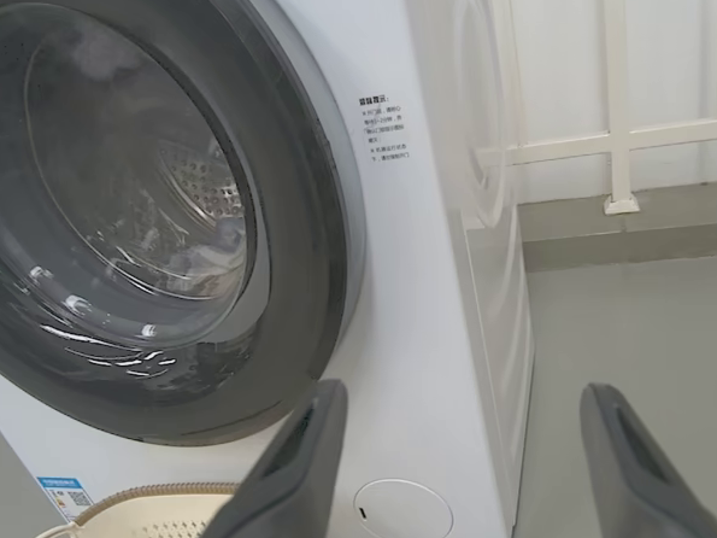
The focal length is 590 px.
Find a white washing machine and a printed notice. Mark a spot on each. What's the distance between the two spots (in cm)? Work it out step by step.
White washing machine: pixel (137, 71), depth: about 46.1 cm
Printed notice: pixel (378, 107), depth: about 40.9 cm
Gap across the image: about 20.2 cm
Depth gap = 46.1 - 40.9 = 5.2 cm
Total distance = sqrt(gap across the image^2 + depth gap^2) = sqrt(20.2^2 + 5.2^2) = 20.9 cm
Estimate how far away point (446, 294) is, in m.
0.471
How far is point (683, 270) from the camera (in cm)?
112.5
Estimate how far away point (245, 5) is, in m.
0.360
